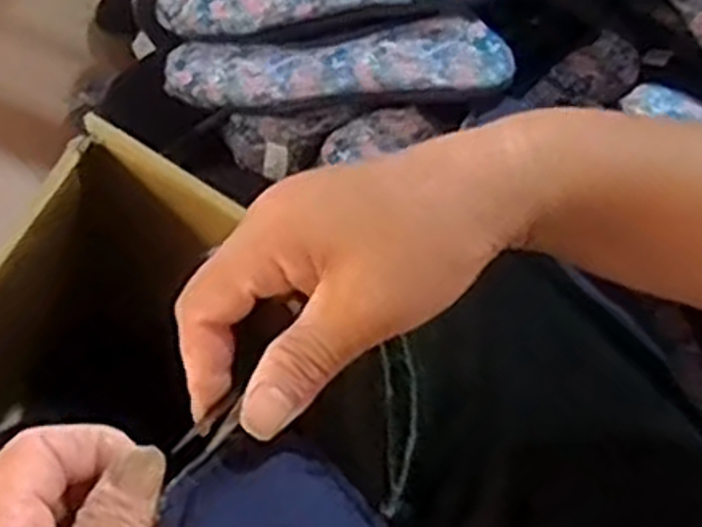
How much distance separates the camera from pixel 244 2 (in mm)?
748

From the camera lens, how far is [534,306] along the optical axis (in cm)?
54.4

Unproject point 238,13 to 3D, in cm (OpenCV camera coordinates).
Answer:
(-8.4, -18.7, 74.9)

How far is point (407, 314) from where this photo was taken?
1.096 ft

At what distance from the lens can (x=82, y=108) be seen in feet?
3.374

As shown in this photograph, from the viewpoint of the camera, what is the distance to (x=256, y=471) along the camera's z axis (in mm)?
350

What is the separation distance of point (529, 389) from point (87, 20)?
29.31 inches

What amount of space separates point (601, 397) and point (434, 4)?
0.328 m

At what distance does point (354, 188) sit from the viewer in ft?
1.098

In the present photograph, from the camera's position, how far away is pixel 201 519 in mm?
337

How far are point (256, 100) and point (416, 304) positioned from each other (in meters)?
0.458

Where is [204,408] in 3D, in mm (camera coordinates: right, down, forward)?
(-51, 50, 365)

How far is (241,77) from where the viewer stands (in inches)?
30.05

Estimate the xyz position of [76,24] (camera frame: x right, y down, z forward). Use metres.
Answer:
(-0.296, -0.259, 1.085)

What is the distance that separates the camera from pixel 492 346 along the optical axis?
0.532 m
